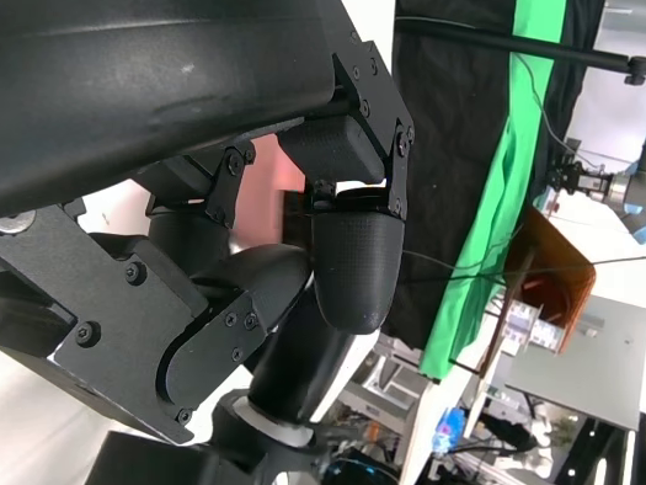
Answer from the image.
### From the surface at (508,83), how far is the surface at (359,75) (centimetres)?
73.2

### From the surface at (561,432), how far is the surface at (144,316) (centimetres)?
483.1

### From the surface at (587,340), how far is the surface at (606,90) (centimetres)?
81.5

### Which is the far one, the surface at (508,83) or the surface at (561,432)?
surface at (561,432)

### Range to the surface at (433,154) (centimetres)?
86.5

